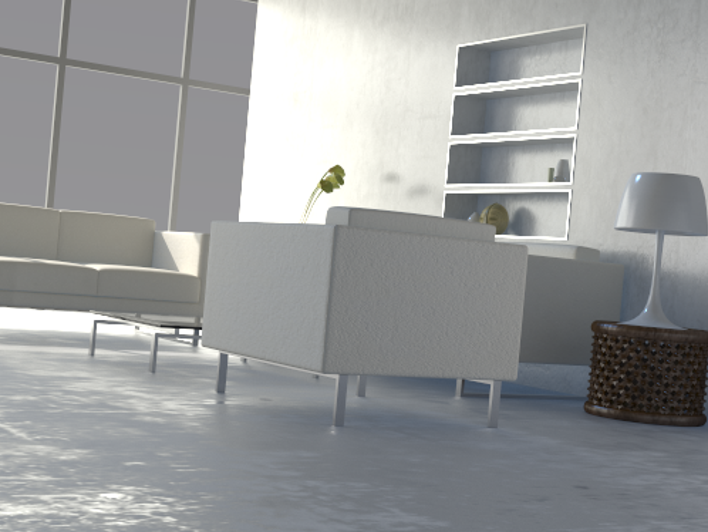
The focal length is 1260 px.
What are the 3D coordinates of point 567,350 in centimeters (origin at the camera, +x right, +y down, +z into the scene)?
(88, 35, 529)

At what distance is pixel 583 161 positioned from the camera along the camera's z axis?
5749mm

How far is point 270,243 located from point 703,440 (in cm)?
160

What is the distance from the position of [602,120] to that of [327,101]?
2.32 meters

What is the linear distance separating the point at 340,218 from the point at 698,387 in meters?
1.70

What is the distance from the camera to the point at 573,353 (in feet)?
17.4

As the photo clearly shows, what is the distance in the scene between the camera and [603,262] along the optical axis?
17.7ft

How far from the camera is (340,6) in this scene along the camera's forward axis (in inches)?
297

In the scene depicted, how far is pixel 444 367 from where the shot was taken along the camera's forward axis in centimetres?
393

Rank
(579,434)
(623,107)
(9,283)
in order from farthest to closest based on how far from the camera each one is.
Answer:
1. (9,283)
2. (623,107)
3. (579,434)

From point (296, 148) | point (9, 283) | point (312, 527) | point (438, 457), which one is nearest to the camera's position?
point (312, 527)

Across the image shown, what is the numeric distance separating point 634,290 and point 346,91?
260 centimetres

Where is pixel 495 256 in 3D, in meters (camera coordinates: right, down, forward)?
(0.45, -0.03, 4.02)

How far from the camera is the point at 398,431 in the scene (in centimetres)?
375

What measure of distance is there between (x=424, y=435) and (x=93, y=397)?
3.39 ft

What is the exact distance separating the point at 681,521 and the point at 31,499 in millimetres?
1348

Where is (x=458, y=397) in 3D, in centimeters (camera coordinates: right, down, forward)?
(41, 52, 502)

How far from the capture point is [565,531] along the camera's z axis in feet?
8.04

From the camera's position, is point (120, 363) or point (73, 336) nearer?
point (120, 363)

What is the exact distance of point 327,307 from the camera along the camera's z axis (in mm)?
3690

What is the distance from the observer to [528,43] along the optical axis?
6.37 meters

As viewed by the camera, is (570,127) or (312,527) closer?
(312,527)

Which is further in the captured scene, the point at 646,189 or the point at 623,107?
the point at 623,107
